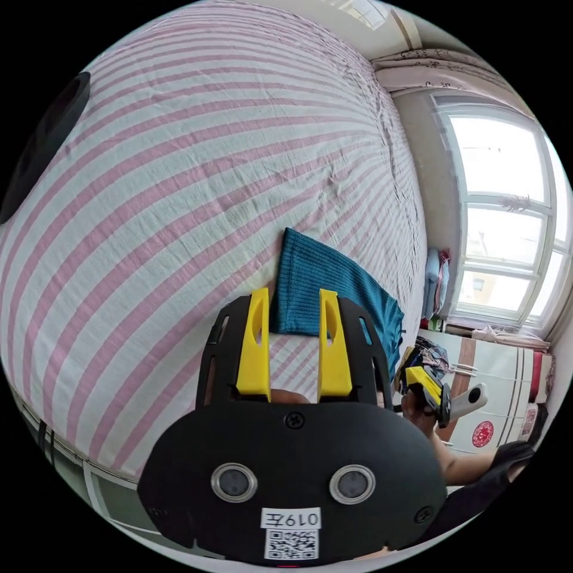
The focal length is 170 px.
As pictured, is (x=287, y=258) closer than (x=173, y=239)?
No

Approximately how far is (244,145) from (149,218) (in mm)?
127

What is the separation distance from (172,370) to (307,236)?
0.243 m

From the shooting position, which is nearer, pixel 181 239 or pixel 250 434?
pixel 250 434

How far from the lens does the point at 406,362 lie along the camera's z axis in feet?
3.730

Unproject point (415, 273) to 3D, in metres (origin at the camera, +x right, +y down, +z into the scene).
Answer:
(0.873, -0.118, 0.967)

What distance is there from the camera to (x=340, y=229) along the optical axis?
0.971 ft

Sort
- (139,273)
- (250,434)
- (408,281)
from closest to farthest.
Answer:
(250,434) < (139,273) < (408,281)

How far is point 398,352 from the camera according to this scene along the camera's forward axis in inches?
36.11

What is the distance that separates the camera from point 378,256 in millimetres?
451

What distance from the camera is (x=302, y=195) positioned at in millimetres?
220

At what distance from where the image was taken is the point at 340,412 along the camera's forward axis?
4.8 cm

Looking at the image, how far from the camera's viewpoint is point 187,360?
0.149 meters

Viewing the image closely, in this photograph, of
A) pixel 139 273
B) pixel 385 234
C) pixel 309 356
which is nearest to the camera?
pixel 139 273

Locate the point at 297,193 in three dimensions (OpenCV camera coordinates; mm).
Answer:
(11, -135, 213)

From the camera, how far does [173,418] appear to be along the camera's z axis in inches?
5.22

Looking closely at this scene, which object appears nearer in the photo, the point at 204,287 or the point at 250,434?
the point at 250,434

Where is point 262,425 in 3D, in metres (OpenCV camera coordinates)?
(-0.009, 0.045, 0.045)

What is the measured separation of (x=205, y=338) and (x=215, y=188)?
0.154 metres

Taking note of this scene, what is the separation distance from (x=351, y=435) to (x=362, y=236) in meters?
0.390

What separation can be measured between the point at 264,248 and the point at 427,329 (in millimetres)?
3110

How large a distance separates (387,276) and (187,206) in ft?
1.999

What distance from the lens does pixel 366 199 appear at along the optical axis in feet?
1.169
